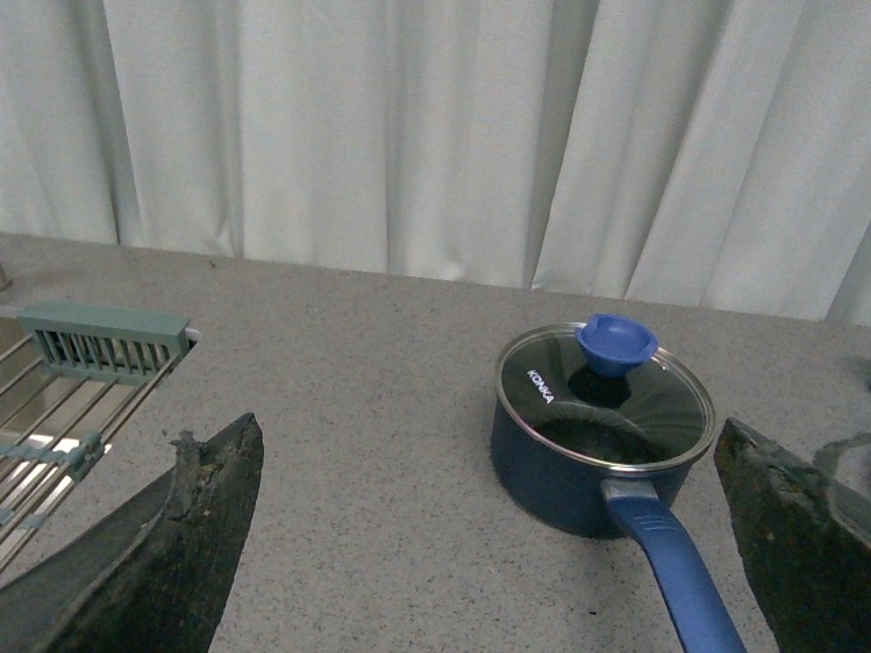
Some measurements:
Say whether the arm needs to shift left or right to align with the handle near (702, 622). Right.
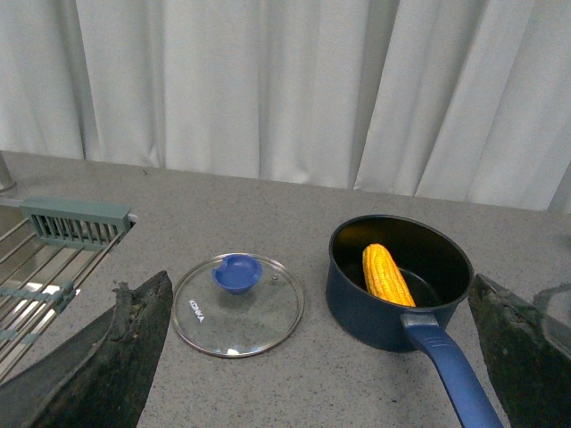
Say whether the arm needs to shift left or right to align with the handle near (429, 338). Right.
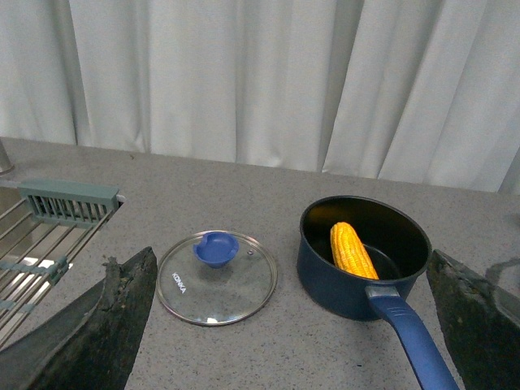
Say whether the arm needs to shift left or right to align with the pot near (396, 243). Right.
